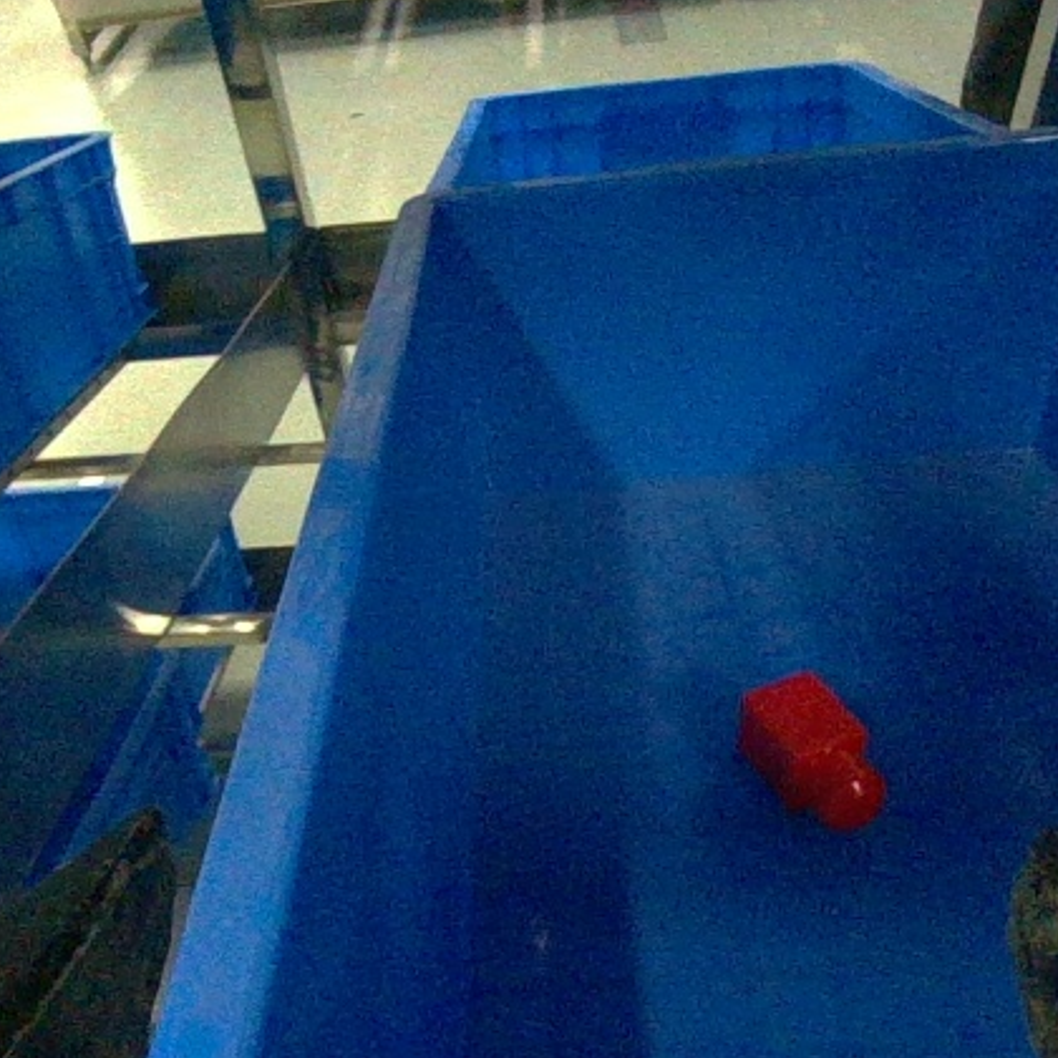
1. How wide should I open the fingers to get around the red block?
4.1 centimetres
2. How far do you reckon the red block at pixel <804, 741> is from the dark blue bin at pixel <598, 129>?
69.8 centimetres
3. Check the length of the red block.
6.1 centimetres
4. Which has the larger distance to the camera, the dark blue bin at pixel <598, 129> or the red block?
The dark blue bin
